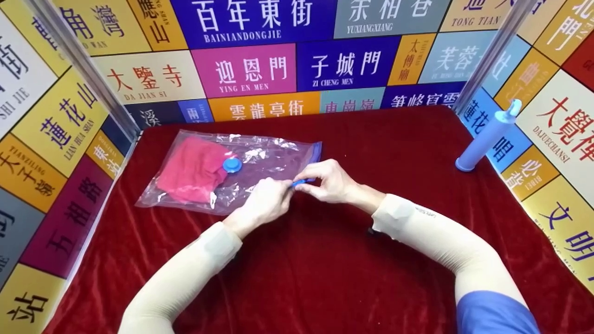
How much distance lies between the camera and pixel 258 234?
0.615m

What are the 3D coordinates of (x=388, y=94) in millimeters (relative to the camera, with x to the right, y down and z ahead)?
(346, -270, 870)

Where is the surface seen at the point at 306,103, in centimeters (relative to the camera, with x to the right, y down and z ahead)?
(5.3, -23.9, 87.0)

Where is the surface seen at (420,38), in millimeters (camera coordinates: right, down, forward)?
(381, -389, 720)

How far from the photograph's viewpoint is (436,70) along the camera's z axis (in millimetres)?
803

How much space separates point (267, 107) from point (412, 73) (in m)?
0.499

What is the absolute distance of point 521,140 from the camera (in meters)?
0.701

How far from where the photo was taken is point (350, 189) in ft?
1.684

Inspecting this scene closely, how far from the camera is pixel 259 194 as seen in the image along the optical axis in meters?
0.531

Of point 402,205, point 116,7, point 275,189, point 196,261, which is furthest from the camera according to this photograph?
point 116,7

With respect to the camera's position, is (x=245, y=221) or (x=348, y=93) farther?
(x=348, y=93)

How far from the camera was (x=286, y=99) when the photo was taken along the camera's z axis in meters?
0.856

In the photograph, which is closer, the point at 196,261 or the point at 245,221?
the point at 196,261

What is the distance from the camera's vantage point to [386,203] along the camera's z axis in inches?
19.04

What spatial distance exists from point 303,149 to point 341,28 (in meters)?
0.357

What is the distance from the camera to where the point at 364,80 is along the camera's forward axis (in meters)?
0.819

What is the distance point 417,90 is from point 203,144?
75.8 centimetres

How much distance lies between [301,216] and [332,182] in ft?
0.580

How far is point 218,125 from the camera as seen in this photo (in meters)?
0.876

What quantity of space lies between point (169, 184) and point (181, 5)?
46.5 centimetres

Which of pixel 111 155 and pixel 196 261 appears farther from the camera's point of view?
pixel 111 155

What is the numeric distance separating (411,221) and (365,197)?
0.095 meters

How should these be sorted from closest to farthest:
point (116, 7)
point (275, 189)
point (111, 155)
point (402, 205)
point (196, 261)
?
point (196, 261) → point (402, 205) → point (275, 189) → point (116, 7) → point (111, 155)
